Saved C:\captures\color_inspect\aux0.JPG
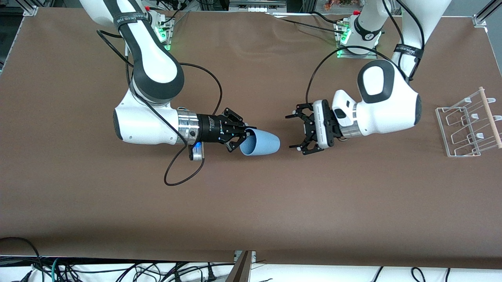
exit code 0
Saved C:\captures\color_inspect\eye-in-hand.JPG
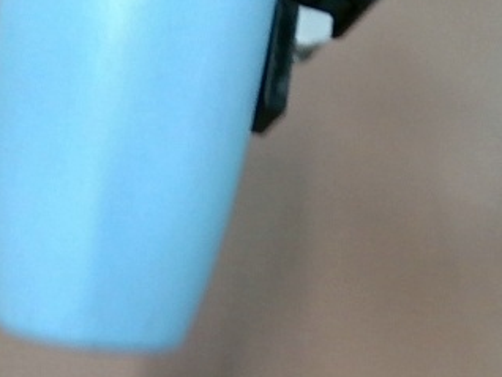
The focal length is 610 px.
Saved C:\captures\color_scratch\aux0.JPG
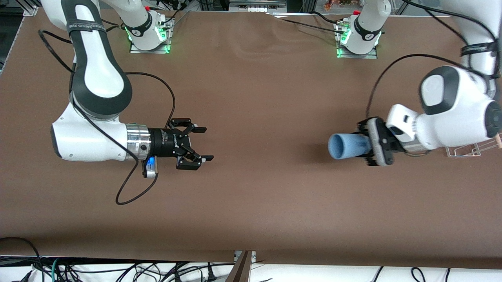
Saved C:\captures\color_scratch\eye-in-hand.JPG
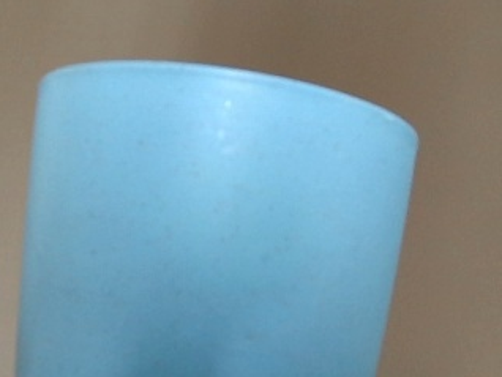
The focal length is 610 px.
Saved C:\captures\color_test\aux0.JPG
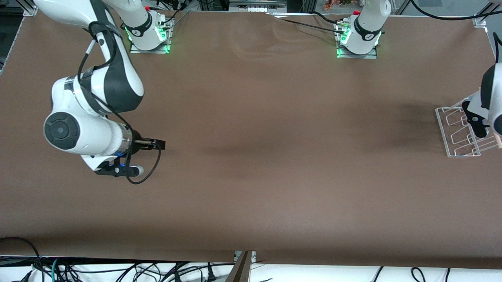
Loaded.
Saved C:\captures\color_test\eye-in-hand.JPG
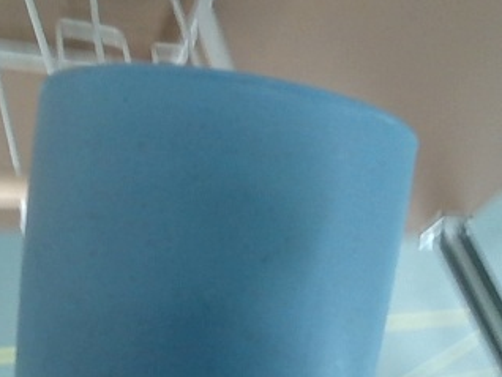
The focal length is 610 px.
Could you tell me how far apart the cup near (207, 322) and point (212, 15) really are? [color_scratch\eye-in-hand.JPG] 45.2 cm
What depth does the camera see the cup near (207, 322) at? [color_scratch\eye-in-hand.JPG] 8.8 cm
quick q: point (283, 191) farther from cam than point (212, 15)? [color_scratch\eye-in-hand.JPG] no
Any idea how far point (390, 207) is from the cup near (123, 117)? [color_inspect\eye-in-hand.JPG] 63.6 cm
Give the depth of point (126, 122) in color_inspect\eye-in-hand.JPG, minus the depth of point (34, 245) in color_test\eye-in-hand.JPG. 4.0 cm
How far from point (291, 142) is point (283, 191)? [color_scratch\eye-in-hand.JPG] 0.7 cm
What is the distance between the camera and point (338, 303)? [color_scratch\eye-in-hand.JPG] 9.7 cm
